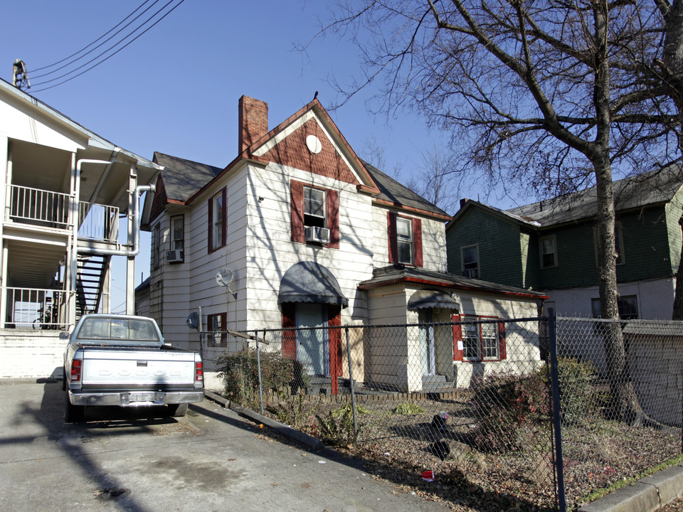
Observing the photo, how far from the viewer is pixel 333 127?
15.1 m

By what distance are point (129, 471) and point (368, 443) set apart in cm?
307

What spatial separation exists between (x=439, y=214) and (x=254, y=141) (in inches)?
295

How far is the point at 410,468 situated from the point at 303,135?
10.7m

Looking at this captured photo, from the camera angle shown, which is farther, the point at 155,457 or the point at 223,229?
the point at 223,229

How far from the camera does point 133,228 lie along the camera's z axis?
14.2 meters

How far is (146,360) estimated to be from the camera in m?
7.29

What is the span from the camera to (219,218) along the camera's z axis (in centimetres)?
1444

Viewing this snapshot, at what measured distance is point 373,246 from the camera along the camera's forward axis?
52.8 feet

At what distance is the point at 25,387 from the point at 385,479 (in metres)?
9.01

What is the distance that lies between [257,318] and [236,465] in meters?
6.85

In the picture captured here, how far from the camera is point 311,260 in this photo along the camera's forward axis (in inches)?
549

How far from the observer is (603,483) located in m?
5.16

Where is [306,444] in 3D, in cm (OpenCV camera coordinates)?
(-49, 262, 682)

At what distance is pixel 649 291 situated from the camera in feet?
66.3

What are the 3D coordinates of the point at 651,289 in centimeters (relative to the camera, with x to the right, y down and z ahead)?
(1262, 135, 2019)

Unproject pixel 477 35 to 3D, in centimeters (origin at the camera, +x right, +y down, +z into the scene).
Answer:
(296, -483, 1077)

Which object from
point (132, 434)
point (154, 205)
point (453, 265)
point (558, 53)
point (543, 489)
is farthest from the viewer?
point (453, 265)

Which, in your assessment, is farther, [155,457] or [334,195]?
[334,195]

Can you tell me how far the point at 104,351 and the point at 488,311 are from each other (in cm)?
1249

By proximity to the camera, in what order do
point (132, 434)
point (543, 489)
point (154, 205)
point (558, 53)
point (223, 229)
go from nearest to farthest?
1. point (543, 489)
2. point (132, 434)
3. point (558, 53)
4. point (223, 229)
5. point (154, 205)

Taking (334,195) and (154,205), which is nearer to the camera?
(334,195)

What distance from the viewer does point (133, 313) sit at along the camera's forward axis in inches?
520
